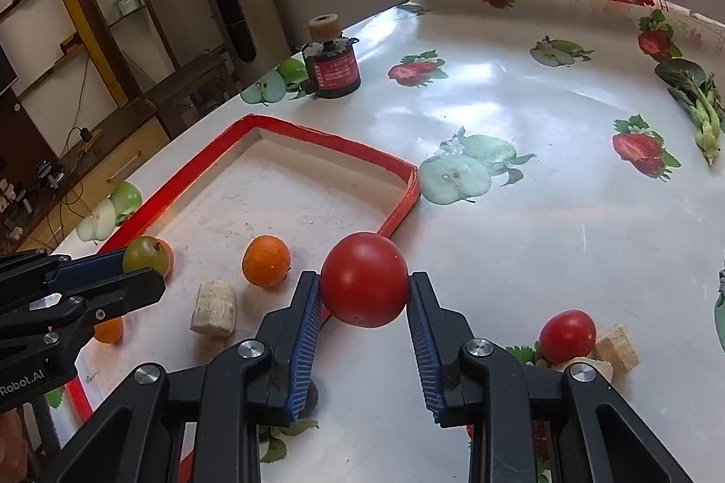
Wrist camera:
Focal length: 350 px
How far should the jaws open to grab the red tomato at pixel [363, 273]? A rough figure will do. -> About 3 cm across.
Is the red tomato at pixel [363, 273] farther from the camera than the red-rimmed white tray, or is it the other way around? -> The red-rimmed white tray is more distant.
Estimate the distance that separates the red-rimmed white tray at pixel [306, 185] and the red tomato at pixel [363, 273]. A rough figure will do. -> roughly 20 cm
